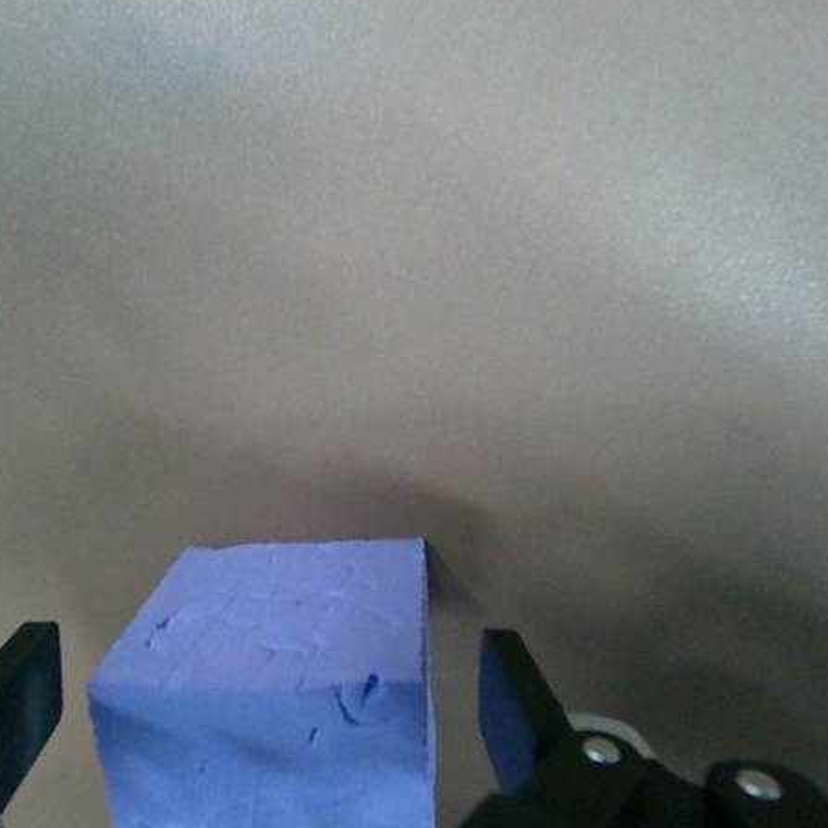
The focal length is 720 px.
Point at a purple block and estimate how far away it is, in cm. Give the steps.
Pixel: (260, 698)
Endpoints: (89, 694), (427, 683)
Span in the image = sqrt((427 - 89)**2 + (694 - 683)**2) = 338 px
Real span ~ 6.0 cm
Distance = focal length * real span / span in the image = 720 * 6.0 / 338 = 12.8 cm
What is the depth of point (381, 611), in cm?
14.4
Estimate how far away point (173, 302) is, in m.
0.170
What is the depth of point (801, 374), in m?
0.155
